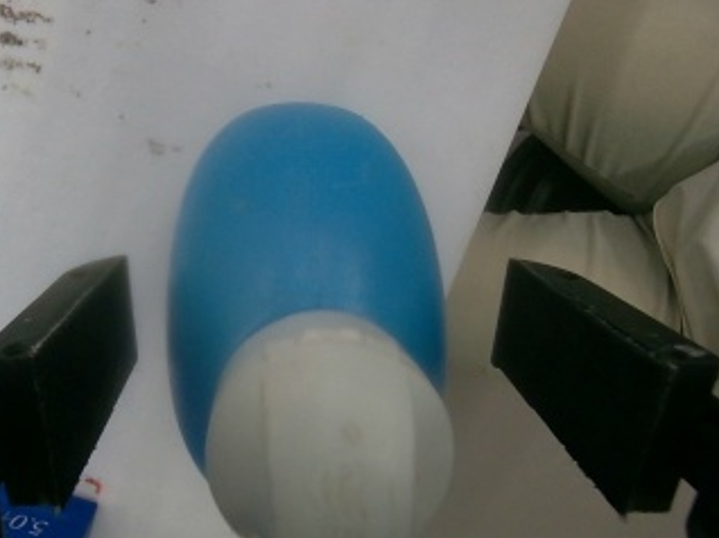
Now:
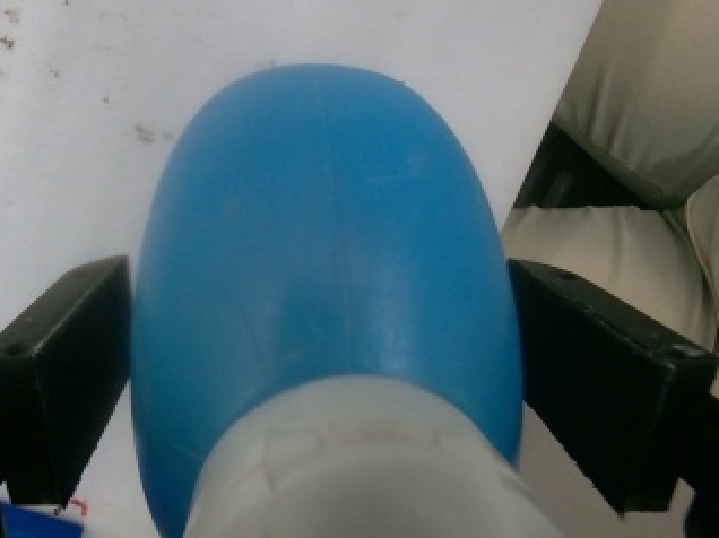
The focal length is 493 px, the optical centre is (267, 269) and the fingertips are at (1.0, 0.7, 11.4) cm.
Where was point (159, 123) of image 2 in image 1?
[169, 137]
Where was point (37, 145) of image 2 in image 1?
[60, 157]
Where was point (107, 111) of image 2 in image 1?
[122, 127]
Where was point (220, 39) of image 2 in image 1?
[223, 65]
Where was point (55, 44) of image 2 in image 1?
[77, 68]
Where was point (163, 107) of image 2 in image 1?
[173, 123]
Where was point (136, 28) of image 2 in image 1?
[149, 55]
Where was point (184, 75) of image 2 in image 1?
[191, 96]
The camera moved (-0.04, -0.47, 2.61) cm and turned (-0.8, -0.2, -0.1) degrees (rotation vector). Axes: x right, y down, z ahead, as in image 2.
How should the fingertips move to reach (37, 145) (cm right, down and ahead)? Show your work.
In image 1: (60, 157)
Lens distortion: small
Without the rotation = (60, 157) rotated by (0.8, 0.2, 0.1) degrees = (62, 150)
Shift in x = 62 − 37 = 25 px
Pixels from centre = 62 − 267 = -205 px
Depth = (focal length × move right − pixels from centre × move ahead) / shift = (493 × (-0.04) − (-205) × 2.61) / 25 = (-19.72 − (-535.05)) / 25 = 515.33 / 25 = 20.6 cm
Right of the camera = (x − centre x) × depth / focal length = (37 − 267) × 20.6 / 493 = -9.6 cm
Down from the camera = (y − centre y) × depth / focal length = (145 − 269) × 20.6 / 493 = -5.2 cm
From the fingertips = (right, down, depth) − fingertips = (-9.6, -5.2, 20.6) − (1.0, 0.7, 11.4) = (-10.6, -5.9, 9.2) cm
Is that point where the fingertips would close? no
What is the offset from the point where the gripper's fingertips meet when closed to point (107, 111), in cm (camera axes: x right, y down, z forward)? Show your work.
In image 1: (122, 127)
Lens distortion: small
Without the rotation = (122, 127) rotated by (0.8, 0.2, 0.1) degrees = (124, 119)
Shift in x = 124 − 107 = 17 px
Pixels from centre = 124 − 267 = -143 px
Depth = (focal length × move right − pixels from centre × move ahead) / shift = (493 × (-0.04) − (-143) × 2.61) / 17 = (-19.72 − (-373.23)) / 17 = 353.51 / 17 = 20.8 cm
Right of the camera = (x − centre x) × depth / focal length = (107 − 267) × 20.8 / 493 = -6.8 cm
Down from the camera = (y − centre y) × depth / focal length = (111 − 269) × 20.8 / 493 = -6.7 cm
From the fingertips = (right, down, depth) − fingertips = (-6.8, -6.7, 20.8) − (1.0, 0.7, 11.4) = (-7.8, -7.4, 9.4) cm
Is that point where the fingertips would close? no
